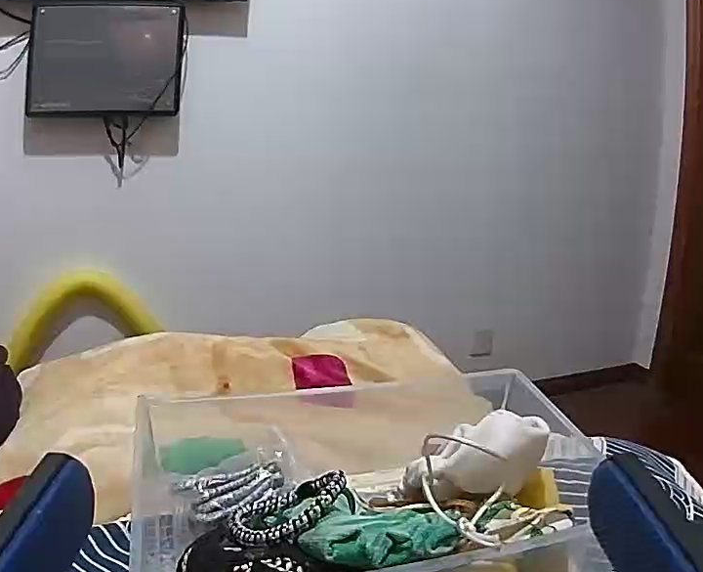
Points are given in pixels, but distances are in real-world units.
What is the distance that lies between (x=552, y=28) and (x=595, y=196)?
64.2cm

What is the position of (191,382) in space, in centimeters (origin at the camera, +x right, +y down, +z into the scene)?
(-21.9, 13.3, 79.9)

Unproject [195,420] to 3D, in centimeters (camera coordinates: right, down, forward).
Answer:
(-9.6, 8.3, 35.6)

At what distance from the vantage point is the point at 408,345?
1011 mm

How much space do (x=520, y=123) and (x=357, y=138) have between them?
1.963ft

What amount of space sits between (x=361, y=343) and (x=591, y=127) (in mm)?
1528

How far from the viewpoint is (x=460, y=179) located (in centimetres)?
186.8

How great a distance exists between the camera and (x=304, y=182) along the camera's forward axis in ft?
5.492

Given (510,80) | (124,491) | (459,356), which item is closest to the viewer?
(124,491)

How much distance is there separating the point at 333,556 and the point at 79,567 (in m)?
0.174

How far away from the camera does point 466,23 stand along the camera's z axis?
68.52 inches

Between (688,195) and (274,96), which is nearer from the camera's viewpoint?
(274,96)

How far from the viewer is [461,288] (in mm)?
1977

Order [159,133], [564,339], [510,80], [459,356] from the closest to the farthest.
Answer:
[159,133] < [510,80] < [459,356] < [564,339]

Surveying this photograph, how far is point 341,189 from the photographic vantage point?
5.654 feet

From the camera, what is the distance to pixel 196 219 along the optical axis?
1.583m

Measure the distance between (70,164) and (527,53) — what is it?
1465mm

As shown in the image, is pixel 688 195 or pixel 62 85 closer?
pixel 62 85

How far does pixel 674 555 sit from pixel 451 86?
1.842 m

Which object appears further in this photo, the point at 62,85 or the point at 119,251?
the point at 119,251

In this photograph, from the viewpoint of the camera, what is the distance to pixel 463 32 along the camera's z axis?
1747 millimetres

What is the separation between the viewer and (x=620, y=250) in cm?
223.7

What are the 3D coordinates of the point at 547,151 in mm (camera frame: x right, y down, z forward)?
(681, -469, 1977)
